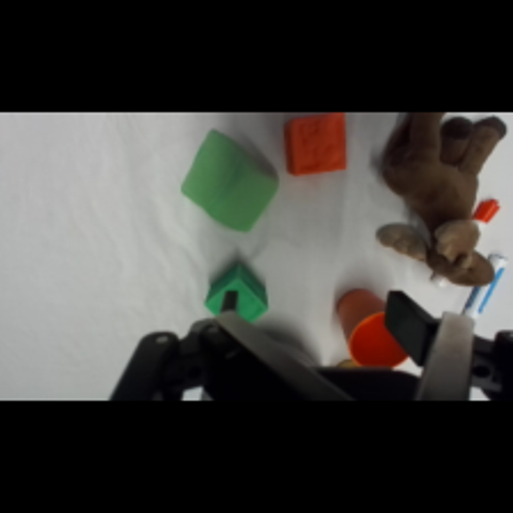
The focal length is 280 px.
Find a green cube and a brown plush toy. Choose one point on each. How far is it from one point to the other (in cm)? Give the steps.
Green cube: at (227, 184), depth ≈ 29.4 cm
Brown plush toy: at (436, 170), depth ≈ 28.6 cm
Offset across the image ≈ 21.7 cm
Depth offset = 29.4 − 28.6 = 0.8 cm
Total distance = √(offset across the image² + depth offset²) = √(21.7² + 0.8²) = 21.7 cm
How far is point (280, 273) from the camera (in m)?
0.378
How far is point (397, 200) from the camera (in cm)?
35.4
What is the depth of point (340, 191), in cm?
34.8
